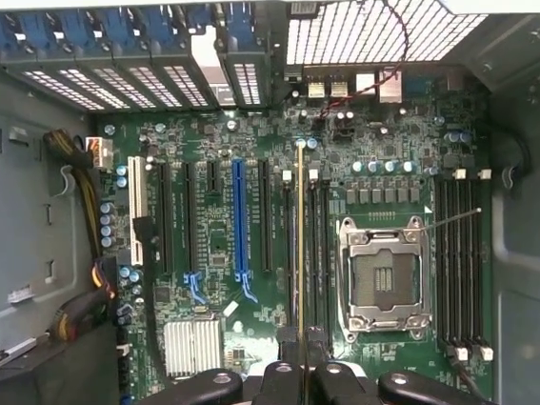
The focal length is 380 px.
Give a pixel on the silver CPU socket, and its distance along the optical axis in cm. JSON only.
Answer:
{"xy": [383, 278], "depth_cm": 30.5}

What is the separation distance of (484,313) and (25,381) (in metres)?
0.326

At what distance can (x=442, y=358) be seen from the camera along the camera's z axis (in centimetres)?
30.5

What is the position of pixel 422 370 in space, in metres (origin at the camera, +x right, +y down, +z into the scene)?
(0.128, 0.141, 0.305)

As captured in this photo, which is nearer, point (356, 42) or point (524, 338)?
point (356, 42)

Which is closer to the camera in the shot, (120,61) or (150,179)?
(120,61)

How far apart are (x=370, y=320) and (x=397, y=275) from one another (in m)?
0.043

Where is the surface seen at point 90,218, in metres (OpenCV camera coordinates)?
(-0.144, 0.013, 0.302)

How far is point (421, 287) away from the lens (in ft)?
0.985

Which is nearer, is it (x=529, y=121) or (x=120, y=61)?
(x=120, y=61)

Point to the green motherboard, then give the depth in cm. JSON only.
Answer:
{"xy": [214, 240], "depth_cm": 31.1}

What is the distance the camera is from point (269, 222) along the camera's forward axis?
0.997ft

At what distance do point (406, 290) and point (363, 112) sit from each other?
0.494 feet

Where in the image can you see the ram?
(301,249)

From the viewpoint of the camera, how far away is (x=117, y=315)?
306 millimetres

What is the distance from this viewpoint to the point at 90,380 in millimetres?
248

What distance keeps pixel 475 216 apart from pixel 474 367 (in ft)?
0.419

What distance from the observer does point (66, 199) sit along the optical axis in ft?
0.910

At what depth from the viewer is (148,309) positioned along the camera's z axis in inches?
11.90

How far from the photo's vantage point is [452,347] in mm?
287
